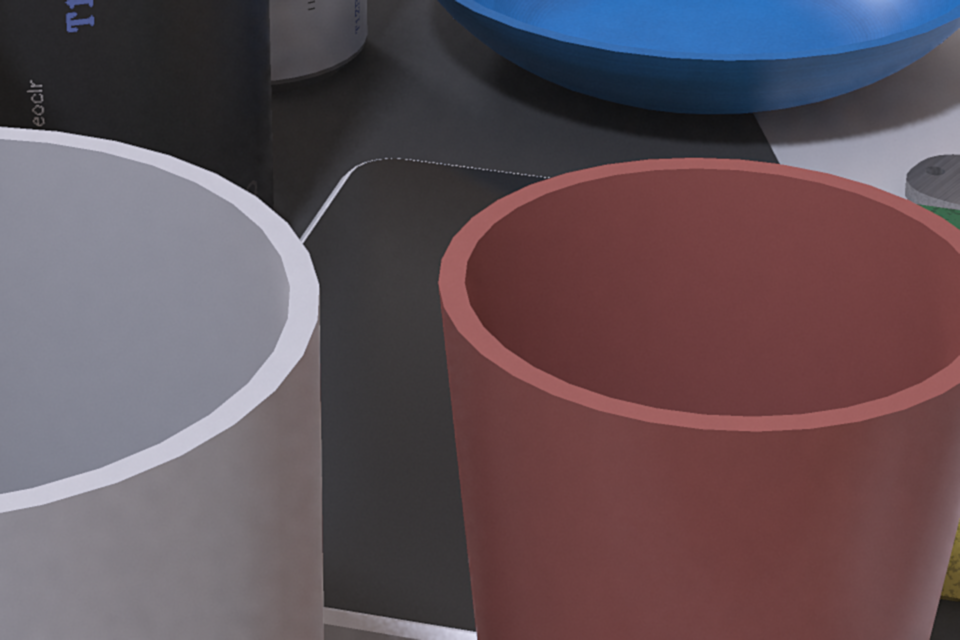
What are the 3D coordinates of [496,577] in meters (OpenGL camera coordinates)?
(0.002, -0.030, -0.324)

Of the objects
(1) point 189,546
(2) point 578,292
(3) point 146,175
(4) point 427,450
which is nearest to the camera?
(1) point 189,546

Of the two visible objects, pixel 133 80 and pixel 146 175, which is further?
pixel 133 80

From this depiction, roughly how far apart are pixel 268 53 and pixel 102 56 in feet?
0.160

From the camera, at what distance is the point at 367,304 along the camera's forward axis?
493 mm

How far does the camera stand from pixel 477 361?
0.308 meters

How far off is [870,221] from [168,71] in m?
0.173

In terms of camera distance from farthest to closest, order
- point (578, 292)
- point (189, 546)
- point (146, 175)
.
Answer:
1. point (578, 292)
2. point (146, 175)
3. point (189, 546)

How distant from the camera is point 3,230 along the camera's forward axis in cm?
32.3

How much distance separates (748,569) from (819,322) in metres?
0.056

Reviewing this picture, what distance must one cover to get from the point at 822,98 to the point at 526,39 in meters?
0.063

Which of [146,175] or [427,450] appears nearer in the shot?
[146,175]

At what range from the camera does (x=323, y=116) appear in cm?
58.0

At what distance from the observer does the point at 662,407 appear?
36.0 cm

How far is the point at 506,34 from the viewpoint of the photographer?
0.559m

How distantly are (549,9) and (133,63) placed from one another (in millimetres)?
167

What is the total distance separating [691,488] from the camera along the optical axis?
298mm

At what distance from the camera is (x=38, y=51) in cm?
46.6

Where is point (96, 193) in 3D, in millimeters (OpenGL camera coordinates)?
(-44, 14, -317)

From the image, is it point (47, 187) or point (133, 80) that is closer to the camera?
point (47, 187)

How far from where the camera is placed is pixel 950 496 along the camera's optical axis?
12.42 inches

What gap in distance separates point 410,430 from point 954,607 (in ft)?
0.303

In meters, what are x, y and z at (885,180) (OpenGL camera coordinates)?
(0.081, 0.028, -0.560)
